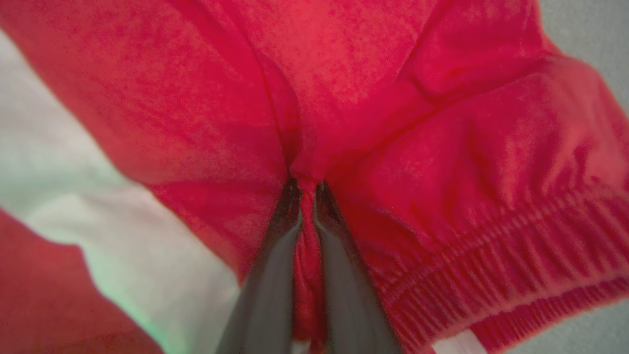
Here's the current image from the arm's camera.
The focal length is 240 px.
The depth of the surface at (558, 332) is 122 mm.
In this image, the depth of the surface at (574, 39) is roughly 119 mm.
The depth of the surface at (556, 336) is 122 mm.
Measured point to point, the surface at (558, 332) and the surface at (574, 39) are 158 mm apart.
